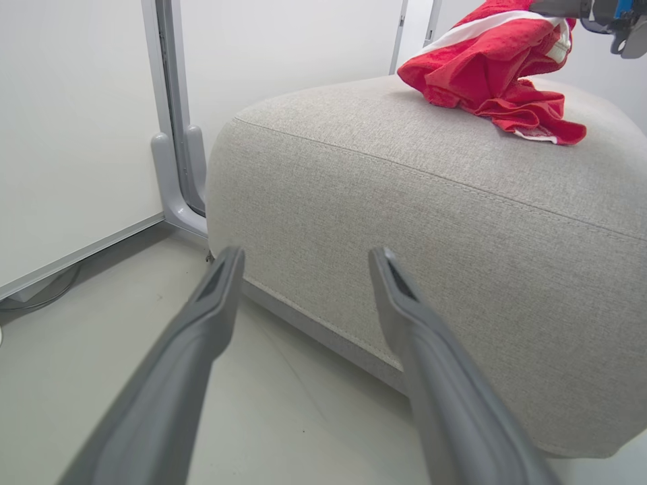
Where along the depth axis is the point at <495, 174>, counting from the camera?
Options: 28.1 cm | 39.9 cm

28.1 cm

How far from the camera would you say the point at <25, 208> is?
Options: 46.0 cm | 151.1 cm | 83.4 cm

46.0 cm

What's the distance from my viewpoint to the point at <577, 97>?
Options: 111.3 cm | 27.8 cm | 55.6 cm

55.6 cm

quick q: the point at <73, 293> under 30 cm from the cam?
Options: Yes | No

No

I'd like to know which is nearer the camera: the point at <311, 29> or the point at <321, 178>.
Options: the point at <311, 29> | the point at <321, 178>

the point at <321, 178>

